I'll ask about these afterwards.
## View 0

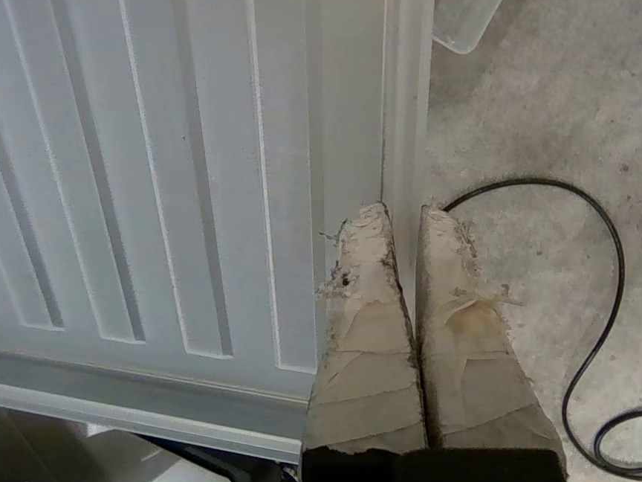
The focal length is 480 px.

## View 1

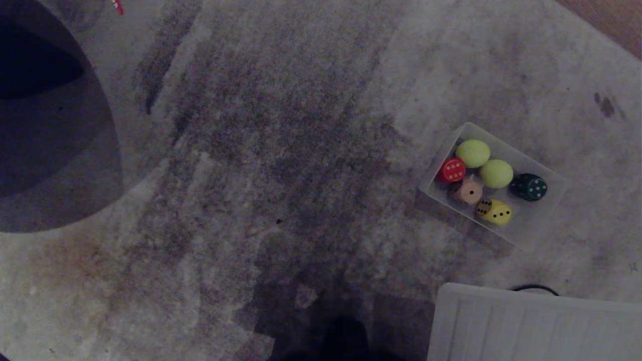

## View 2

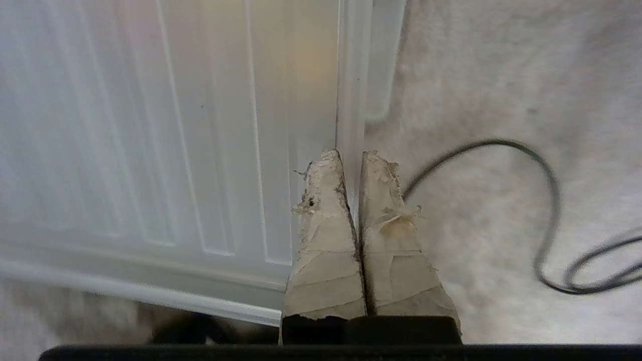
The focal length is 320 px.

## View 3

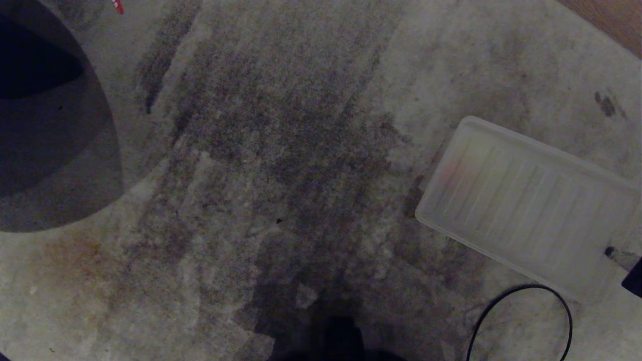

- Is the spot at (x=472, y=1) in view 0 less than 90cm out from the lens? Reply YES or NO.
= YES
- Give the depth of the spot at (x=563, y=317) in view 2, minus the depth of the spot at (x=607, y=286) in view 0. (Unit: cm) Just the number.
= 10.5
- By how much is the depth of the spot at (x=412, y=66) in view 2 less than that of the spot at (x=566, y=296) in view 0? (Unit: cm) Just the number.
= 13.6
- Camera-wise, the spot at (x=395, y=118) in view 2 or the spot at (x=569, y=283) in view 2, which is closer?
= spot at (x=395, y=118) in view 2
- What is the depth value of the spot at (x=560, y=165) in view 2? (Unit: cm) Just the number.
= 42.1
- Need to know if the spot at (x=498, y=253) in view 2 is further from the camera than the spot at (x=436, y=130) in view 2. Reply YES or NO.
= YES
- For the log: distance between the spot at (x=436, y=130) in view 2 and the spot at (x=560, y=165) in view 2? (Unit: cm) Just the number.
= 18.3
